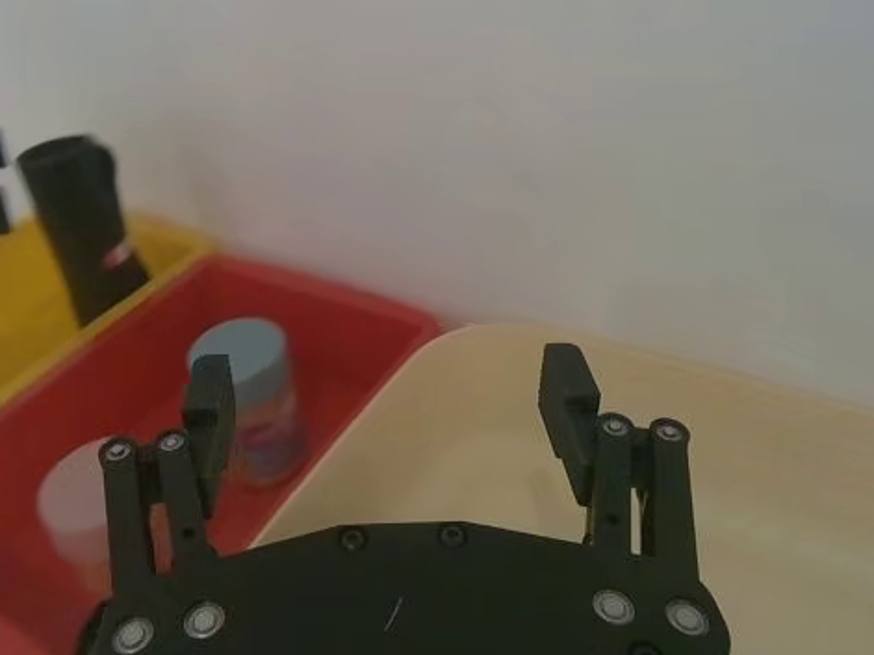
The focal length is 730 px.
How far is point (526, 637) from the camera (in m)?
0.098
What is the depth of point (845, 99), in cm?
25.4
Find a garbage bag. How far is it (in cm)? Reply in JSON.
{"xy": [80, 223], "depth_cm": 42.5}
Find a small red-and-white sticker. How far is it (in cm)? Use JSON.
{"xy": [117, 256], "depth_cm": 44.8}
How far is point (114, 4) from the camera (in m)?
0.459
